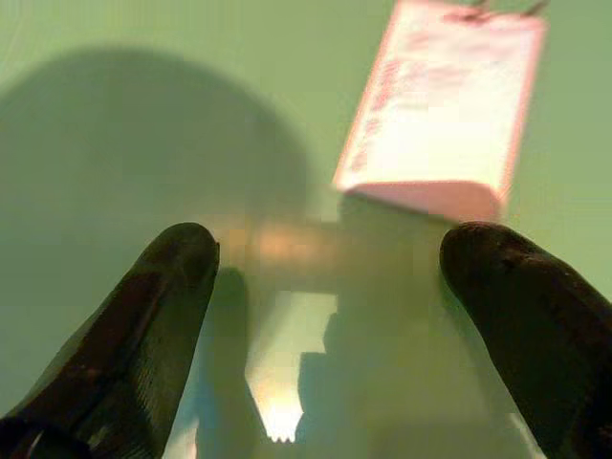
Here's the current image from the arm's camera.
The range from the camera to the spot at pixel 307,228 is 11.9cm.
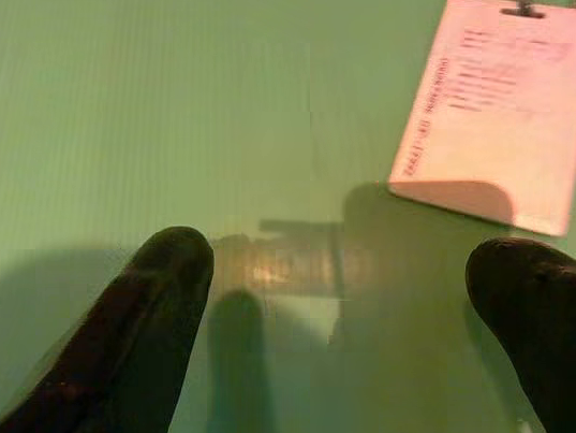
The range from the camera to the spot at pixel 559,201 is 11.9cm.
